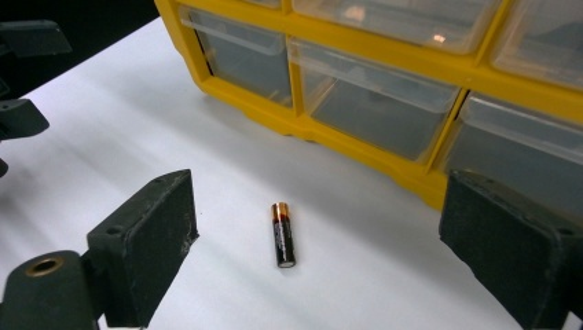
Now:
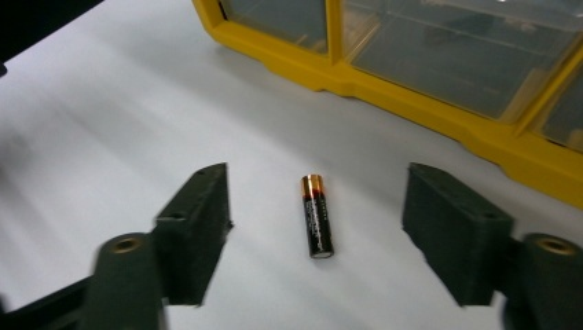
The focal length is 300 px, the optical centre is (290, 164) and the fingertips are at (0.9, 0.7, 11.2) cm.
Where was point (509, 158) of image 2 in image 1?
[423, 190]
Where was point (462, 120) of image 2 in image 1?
[391, 161]
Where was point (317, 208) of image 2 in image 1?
[283, 228]
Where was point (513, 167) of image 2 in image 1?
[426, 196]
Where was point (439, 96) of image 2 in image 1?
[375, 143]
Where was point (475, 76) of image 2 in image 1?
[397, 129]
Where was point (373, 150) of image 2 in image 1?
[328, 184]
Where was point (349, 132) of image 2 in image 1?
[310, 169]
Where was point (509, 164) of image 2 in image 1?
[424, 194]
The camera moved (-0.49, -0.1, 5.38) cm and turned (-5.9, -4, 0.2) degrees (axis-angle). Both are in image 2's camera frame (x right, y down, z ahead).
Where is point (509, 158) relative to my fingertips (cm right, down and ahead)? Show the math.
Same point in image 1: (423, 190)
Lens distortion: small
Corrected for the turn = (423, 190) rotated by (5.9, 4, -0.2) degrees = (448, 159)
Shift in x = 448 - 509 = -61 px
Pixels from centre = 448 - 290 = 158 px
Depth = (focal length * move right - pixels from centre * move ahead) / shift = (300 * (-0.49) - 158 * 5.38) / (-61) = (-147 - 850.04) / (-61) = -997.04 / (-61) = 16.3 cm
Right of the camera = (x - centre x) * depth / focal length = (509 - 290) * 16.3 / 300 = 11.9 cm
Down from the camera = (y - centre y) * depth / focal length = (158 - 164) * 16.3 / 300 = -0.3 cm
From the fingertips = (right, down, depth) - fingertips = (11.9, -0.3, 16.3) - (0.9, 0.7, 11.2) = (11.0, -1.0, 5.1) cm
Is that point where the fingertips would close? no
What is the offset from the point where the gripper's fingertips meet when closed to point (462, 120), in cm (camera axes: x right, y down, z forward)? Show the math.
Same point in image 1: (391, 161)
Lens distortion: small
Corrected for the turn = (391, 161) rotated by (5.9, 4, -0.2) degrees = (416, 129)
Shift in x = 416 - 462 = -46 px
Pixels from centre = 416 - 290 = 126 px
Depth = (focal length * move right - pixels from centre * move ahead) / shift = (300 * (-0.49) - 126 * 5.38) / (-46) = (-147 - 677.88) / (-46) = -824.88 / (-46) = 17.9 cm
Right of the camera ≈ 10.4 cm
Down from the camera ≈ -2.7 cm
From the fingertips = (right, down, depth) - fingertips = (10.4, -2.7, 17.9) - (0.9, 0.7, 11.2) = (9.5, -3.4, 6.7) cm
Is that point where the fingertips would close? no
